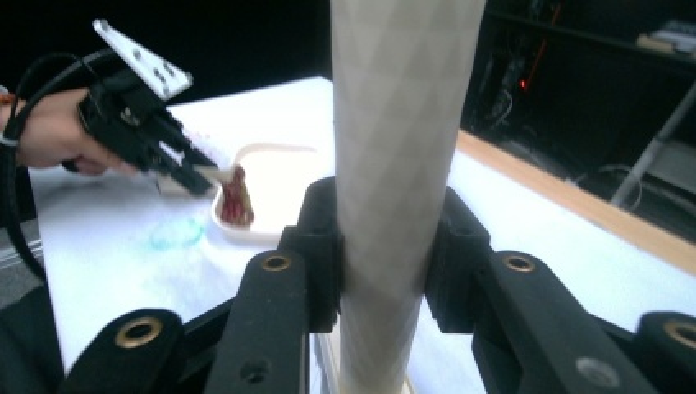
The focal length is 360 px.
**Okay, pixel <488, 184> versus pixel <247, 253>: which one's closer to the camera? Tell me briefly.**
The closer one is pixel <247, 253>.

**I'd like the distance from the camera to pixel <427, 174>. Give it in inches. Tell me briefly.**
Close to 2.8 inches.

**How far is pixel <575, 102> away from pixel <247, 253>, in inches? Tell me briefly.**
approx 71.0 inches

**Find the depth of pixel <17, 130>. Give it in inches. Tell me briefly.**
I'd say 12.4 inches.

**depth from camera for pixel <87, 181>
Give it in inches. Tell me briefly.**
Looks like 16.1 inches.

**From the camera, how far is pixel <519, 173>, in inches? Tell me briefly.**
I'd estimate 20.6 inches.

